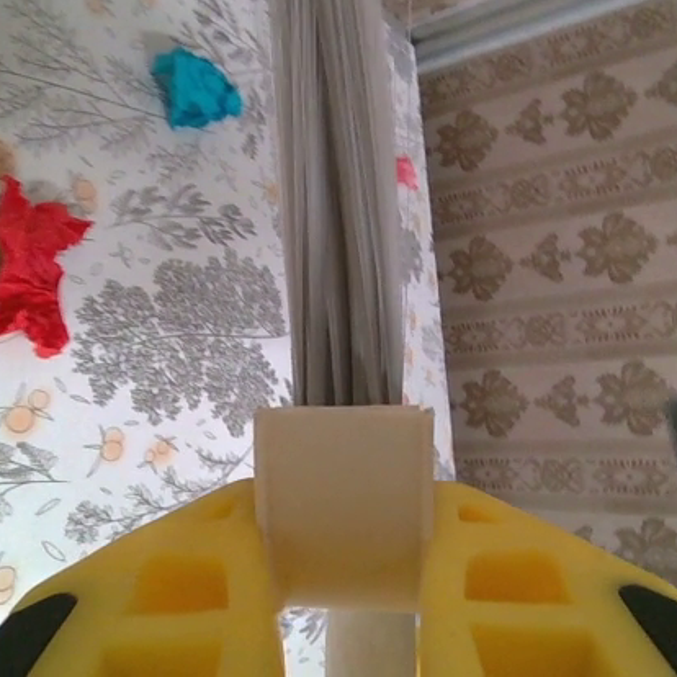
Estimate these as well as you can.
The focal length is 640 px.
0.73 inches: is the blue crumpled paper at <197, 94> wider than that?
Yes.

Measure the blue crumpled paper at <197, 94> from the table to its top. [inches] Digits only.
0.9

